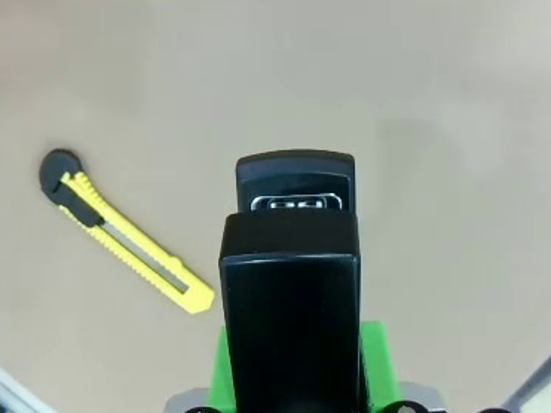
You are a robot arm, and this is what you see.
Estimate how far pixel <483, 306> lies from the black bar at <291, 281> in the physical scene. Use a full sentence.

The 3D distance between the black bar at <291, 281> and pixel <483, 306> comes to 27.4 cm.

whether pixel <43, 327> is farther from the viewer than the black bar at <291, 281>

Yes

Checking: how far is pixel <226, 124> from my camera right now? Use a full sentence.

In camera coordinates, pixel <226, 124> has a depth of 32.5 cm.

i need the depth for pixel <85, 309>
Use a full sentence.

In camera coordinates, pixel <85, 309> has a depth of 37.6 cm.

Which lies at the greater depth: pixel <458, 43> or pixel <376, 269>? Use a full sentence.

Between pixel <376, 269> and pixel <458, 43>, the one that lies farther from the camera is pixel <376, 269>.

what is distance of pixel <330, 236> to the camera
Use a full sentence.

The distance from the camera to pixel <330, 236> comes out to 10.5 cm.

